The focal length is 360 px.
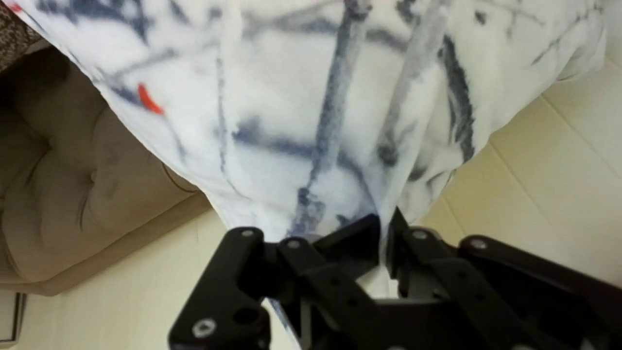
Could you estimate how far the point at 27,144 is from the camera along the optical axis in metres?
0.618

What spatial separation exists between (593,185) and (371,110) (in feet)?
1.213

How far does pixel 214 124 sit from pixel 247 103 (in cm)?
1.7

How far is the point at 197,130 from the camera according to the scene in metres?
0.147

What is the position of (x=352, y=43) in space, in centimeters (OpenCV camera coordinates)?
(1.5, -5.1, 13.4)

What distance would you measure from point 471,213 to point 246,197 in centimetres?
35.1

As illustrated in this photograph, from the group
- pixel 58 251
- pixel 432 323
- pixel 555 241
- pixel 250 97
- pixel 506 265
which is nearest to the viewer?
pixel 432 323

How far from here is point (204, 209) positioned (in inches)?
24.96

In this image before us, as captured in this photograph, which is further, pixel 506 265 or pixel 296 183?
pixel 296 183

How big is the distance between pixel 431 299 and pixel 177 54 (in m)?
0.124

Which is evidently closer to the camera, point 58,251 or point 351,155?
point 351,155

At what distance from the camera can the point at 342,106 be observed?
139mm

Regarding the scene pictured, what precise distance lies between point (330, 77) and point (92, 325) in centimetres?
79.1

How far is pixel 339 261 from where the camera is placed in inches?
4.98

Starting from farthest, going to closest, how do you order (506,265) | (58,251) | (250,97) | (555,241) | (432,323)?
1. (58,251)
2. (555,241)
3. (250,97)
4. (506,265)
5. (432,323)

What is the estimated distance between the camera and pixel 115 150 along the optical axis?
563mm

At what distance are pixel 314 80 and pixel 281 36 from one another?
0.067ft

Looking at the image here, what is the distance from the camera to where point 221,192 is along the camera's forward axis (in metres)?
0.165

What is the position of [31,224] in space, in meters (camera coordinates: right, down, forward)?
(-0.461, 0.076, 0.584)

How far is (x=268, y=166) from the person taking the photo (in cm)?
14.8

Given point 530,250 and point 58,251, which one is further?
point 58,251

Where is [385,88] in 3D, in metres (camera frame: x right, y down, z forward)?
(0.028, -0.035, 0.139)

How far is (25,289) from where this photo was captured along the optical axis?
0.701m
